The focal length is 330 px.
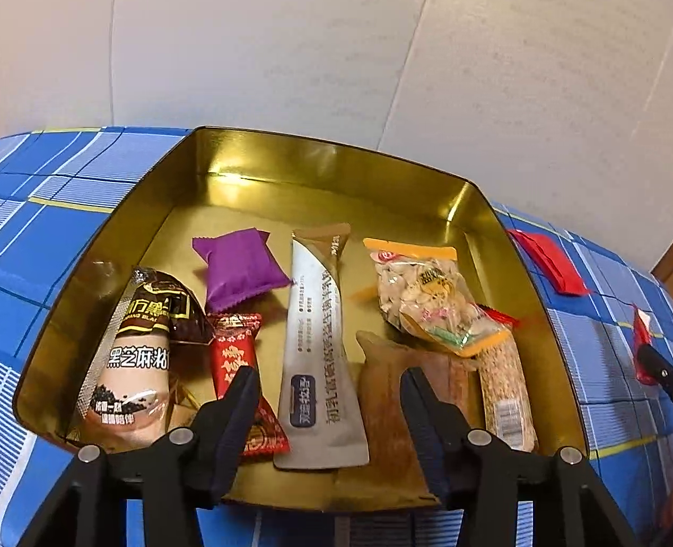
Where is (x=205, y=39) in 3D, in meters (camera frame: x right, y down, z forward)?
(-0.158, -0.290, 0.301)

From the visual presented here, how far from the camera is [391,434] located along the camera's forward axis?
13.8 cm

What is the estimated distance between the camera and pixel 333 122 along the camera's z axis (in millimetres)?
389

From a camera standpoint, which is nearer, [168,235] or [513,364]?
[513,364]

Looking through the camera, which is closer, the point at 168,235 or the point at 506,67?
the point at 168,235

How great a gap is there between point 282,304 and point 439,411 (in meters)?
0.14

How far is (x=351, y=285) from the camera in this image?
0.770 feet

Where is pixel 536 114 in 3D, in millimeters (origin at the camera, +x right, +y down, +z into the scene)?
(278, -223, 350)

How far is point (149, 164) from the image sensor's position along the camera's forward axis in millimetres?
293

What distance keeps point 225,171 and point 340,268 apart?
15.6 cm

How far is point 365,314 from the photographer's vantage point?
0.22 metres

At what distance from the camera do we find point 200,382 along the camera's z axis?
15.4 cm

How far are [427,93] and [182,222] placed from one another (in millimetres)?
322

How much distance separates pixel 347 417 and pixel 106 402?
11.5 cm

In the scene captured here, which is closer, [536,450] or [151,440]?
[151,440]

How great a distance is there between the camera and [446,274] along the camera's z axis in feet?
0.69

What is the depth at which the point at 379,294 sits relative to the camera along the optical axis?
201 mm
